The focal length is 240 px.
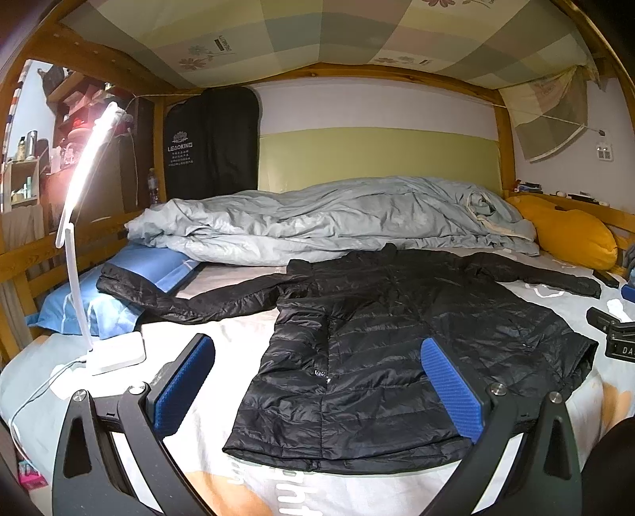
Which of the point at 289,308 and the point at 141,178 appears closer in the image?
the point at 289,308

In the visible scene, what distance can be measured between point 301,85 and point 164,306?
1181 mm

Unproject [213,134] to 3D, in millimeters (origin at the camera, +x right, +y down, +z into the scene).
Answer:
(-501, -642, 997)

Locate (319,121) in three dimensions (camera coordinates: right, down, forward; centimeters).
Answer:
(2.0, -72.1, 107.2)

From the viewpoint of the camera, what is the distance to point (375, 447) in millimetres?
186

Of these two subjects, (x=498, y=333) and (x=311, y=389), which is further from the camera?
(x=498, y=333)

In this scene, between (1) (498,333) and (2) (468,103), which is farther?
(2) (468,103)

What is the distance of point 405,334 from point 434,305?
0.439ft

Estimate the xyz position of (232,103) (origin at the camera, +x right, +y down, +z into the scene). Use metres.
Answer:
(-0.408, -0.793, 0.955)

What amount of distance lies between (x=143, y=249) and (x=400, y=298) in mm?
803

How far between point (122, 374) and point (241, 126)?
44.20 inches

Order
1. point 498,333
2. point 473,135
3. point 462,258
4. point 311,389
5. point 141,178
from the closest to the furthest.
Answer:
point 311,389, point 498,333, point 462,258, point 141,178, point 473,135

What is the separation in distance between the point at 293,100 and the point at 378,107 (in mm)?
437

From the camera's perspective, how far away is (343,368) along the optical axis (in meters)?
0.31

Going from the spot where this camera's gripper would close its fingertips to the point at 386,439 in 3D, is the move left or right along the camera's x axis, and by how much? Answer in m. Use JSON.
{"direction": "right", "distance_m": 0.072}

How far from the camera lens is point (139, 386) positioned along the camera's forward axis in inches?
2.42

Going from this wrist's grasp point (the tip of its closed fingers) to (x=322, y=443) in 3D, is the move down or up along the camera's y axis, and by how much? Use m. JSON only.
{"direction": "down", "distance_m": 0.145}

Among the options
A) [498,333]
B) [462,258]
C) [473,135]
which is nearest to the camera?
[498,333]

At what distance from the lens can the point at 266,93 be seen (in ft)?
3.32

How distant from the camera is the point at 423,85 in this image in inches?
39.03

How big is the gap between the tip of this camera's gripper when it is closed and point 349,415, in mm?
170

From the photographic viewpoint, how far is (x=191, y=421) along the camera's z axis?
22.3cm

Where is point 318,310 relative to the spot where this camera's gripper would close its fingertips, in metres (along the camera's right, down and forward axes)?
(0.005, 0.044, 0.290)

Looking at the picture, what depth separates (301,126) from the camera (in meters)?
1.08

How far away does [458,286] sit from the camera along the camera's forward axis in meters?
0.52

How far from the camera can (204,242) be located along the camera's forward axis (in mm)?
746

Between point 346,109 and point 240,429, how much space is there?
1304 mm
